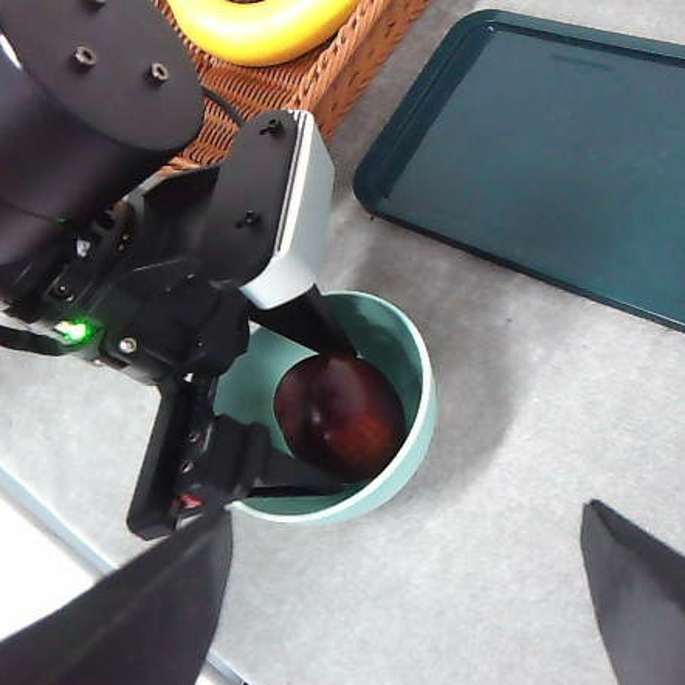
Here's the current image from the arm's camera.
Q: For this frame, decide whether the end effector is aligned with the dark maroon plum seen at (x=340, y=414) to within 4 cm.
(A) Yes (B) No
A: B
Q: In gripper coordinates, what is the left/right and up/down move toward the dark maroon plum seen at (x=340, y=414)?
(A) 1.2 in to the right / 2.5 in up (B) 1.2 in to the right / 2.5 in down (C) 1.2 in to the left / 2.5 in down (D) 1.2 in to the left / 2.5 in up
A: C
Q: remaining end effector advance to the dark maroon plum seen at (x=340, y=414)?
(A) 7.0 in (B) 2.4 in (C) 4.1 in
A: A
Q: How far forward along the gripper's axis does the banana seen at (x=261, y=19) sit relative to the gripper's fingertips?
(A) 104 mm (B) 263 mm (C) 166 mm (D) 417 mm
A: D
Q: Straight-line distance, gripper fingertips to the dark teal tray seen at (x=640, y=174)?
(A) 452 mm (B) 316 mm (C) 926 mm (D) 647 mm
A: B
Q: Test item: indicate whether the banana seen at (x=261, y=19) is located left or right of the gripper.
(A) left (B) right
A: A
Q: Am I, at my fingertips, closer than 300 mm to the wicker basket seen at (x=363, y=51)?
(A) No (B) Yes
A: A
